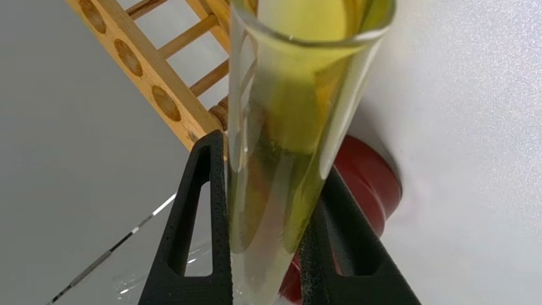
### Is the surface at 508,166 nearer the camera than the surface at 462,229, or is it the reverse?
The surface at 508,166

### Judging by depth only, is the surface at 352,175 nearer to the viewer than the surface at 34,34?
Yes

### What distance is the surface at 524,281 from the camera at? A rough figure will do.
10 inches

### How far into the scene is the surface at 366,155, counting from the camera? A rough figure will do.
10 inches

